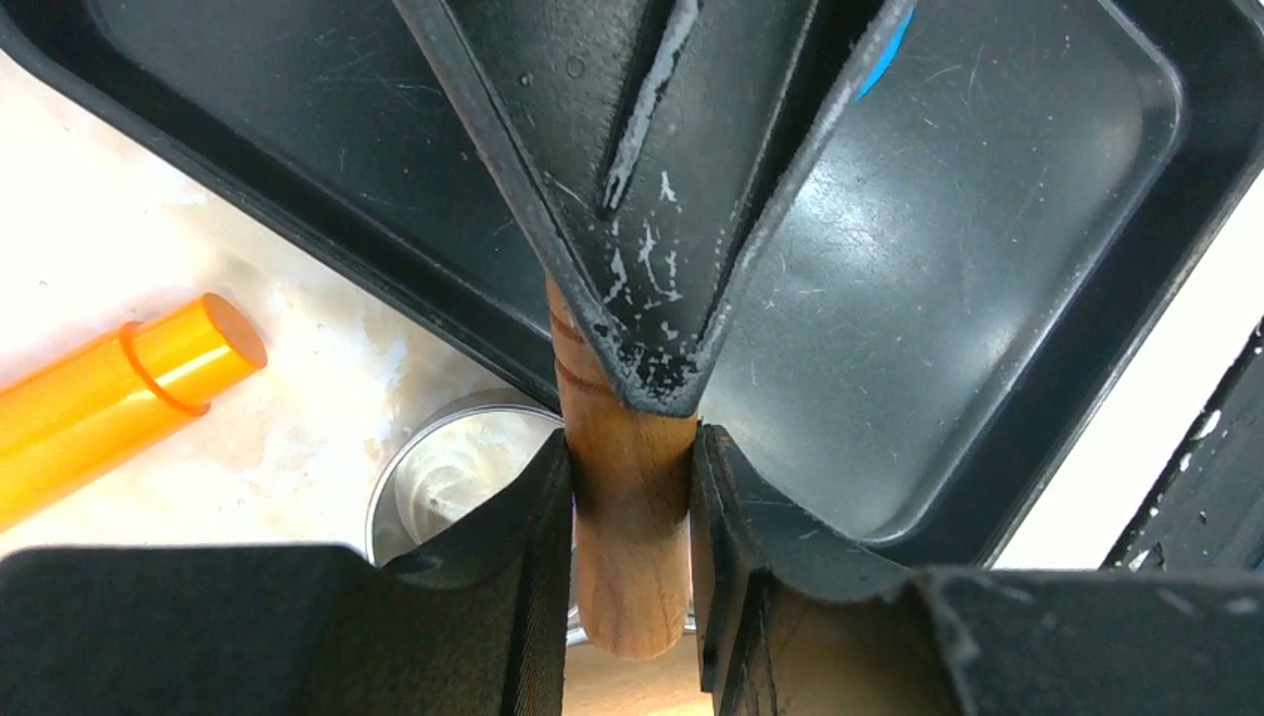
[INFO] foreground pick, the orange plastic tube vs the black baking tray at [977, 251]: The orange plastic tube
